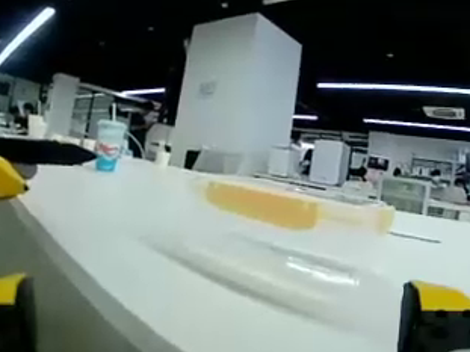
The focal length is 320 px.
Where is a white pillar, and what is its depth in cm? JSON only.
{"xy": [239, 85], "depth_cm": 342.5}
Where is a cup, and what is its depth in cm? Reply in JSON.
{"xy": [112, 133], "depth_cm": 95.8}
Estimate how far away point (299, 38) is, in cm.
417.8
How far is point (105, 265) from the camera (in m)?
0.245
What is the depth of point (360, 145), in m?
5.417
